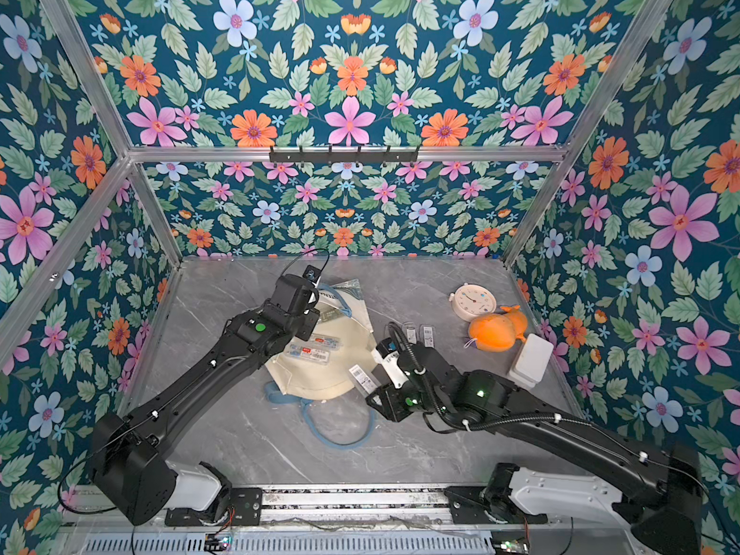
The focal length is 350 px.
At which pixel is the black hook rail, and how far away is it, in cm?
(329, 157), 93.5 cm
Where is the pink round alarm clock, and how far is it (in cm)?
(467, 301), 108.1 cm
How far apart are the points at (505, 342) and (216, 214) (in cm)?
94.8
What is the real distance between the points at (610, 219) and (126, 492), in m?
1.09
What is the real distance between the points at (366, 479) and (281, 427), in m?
0.23
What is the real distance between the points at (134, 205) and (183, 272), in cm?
27.9
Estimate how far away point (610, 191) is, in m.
0.83
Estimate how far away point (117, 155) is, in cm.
93.8
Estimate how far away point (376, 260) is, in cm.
124.3
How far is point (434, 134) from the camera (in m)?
0.92
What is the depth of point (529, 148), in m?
0.94
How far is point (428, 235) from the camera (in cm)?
120.4
